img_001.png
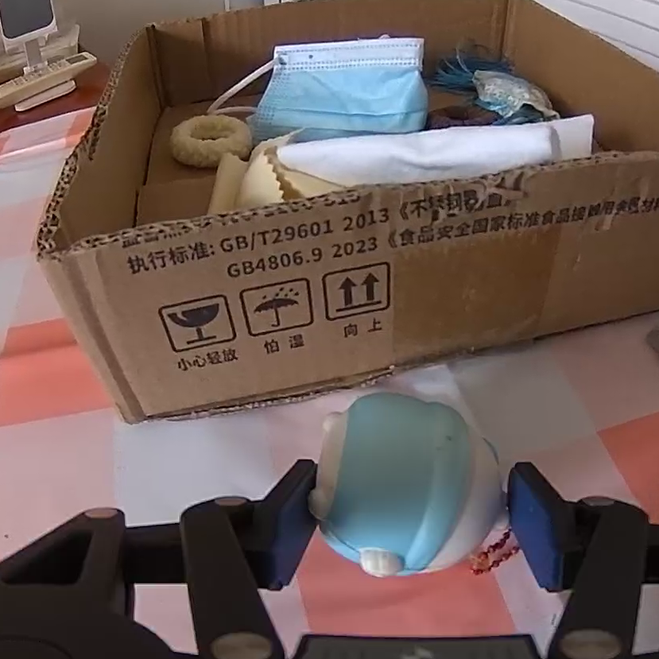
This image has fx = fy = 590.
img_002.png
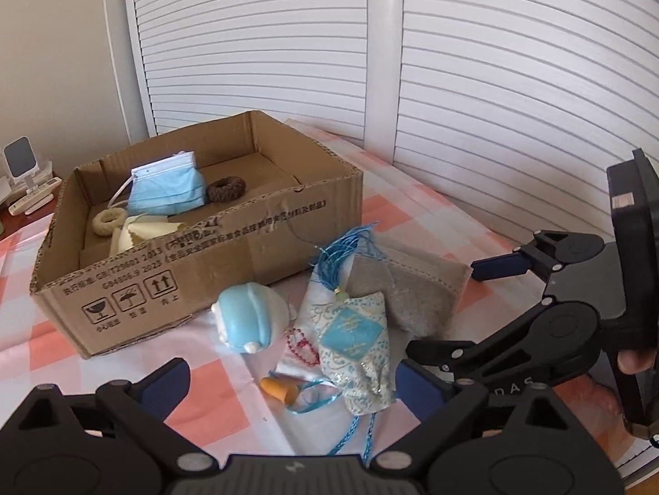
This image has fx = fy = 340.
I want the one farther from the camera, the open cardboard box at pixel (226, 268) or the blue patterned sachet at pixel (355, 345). The farther one is the open cardboard box.
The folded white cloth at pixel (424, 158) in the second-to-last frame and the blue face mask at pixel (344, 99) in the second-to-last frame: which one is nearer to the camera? The closer one is the folded white cloth.
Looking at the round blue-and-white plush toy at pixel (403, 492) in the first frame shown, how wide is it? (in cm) Maybe 4.4 cm.
